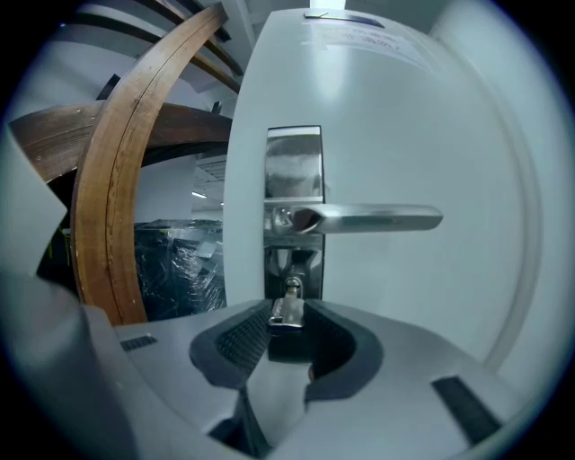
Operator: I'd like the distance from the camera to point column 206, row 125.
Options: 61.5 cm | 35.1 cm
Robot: 61.5 cm
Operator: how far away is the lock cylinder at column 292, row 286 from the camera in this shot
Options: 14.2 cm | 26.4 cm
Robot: 14.2 cm
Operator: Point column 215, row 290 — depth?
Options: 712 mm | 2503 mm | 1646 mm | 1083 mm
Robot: 712 mm
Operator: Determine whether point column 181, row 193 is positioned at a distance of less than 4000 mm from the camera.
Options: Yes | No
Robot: Yes
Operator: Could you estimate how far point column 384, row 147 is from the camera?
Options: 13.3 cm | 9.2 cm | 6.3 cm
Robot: 13.3 cm
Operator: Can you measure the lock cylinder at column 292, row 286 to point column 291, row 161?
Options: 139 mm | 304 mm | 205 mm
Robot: 139 mm
